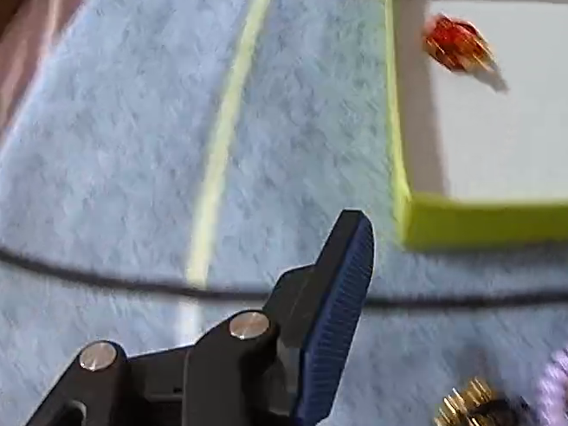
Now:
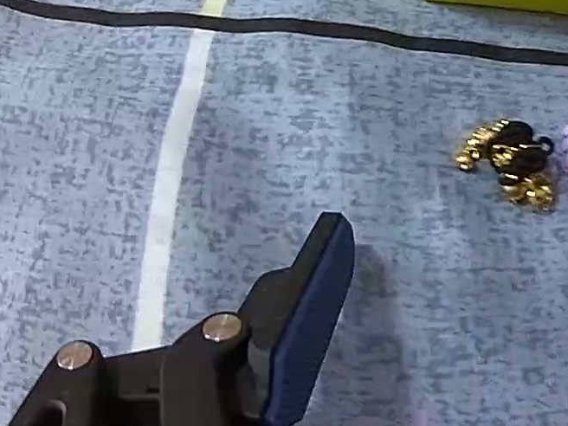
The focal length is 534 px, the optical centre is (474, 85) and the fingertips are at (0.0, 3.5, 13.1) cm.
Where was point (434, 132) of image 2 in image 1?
[415, 398]
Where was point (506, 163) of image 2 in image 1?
out of view
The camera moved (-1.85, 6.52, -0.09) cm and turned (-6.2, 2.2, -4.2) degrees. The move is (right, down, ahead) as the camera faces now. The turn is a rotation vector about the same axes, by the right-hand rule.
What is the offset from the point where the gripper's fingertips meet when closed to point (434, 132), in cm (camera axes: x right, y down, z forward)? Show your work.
In image 1: (415, 398)
Lens distortion: too large to triangulate
Depth by eye ~ 15.2 cm
Right of the camera = (x - centre x) * depth / focal length = (434 - 474) * 15.2 / 534 = -1.1 cm
Down from the camera = (y - centre y) * depth / focal length = (132 - 85) * 15.2 / 534 = 1.3 cm
Offset = (right, down, depth) - fingertips = (-1.1, 1.3, 15.2) - (0.0, 3.5, 13.1) = (-1.1, -2.2, 2.1) cm
Would closing now pinch that exact spot? no
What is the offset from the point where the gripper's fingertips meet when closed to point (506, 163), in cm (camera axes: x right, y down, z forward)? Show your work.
In image 1: out of view, so can't triangulate
Depth by eye ~ 14.3 cm
Right of the camera = (x - centre x) * depth / focal length = (506 - 474) * 14.3 / 534 = 0.9 cm
Down from the camera = (y - centre y) * depth / focal length = (163 - 85) * 14.3 / 534 = 2.1 cm
Offset = (right, down, depth) - fingertips = (0.9, 2.1, 14.3) - (0.0, 3.5, 13.1) = (0.9, -1.4, 1.2) cm
Would closing now pinch that exact spot? no
